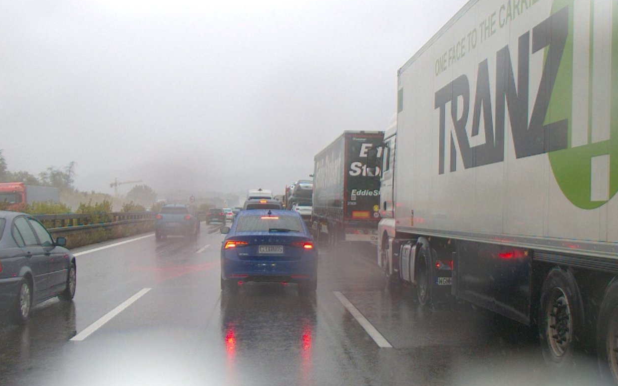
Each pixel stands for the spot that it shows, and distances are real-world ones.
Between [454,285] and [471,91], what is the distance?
3.38 metres

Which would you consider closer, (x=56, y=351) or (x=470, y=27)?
(x=56, y=351)

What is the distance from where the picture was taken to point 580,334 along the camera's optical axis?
6965 mm

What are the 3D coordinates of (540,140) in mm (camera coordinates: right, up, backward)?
(2190, 473, -7718)

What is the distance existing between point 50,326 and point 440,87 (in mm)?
6343

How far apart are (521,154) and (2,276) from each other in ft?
19.5

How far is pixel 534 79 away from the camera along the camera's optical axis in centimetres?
778

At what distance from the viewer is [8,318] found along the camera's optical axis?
30.2 ft

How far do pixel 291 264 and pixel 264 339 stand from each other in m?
1.31

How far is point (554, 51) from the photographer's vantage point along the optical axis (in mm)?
7317

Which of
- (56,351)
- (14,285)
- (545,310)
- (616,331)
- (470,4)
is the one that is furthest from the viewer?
(470,4)

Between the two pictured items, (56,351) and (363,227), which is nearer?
(56,351)

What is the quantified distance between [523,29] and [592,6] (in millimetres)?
1571

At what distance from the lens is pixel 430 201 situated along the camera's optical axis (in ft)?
40.7

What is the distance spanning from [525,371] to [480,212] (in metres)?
2.57

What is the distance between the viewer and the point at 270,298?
13.7 meters

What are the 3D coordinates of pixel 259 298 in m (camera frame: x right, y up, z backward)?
(-0.84, -1.73, -13.73)

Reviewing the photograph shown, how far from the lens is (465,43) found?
10.4 metres

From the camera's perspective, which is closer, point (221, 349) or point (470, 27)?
point (470, 27)

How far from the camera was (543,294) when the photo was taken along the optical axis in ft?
22.8

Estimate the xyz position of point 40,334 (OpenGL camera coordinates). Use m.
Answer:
(-3.21, -1.61, -9.51)

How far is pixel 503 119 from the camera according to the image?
892cm

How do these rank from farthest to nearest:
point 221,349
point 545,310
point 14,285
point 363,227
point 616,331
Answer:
point 363,227 → point 221,349 → point 14,285 → point 545,310 → point 616,331
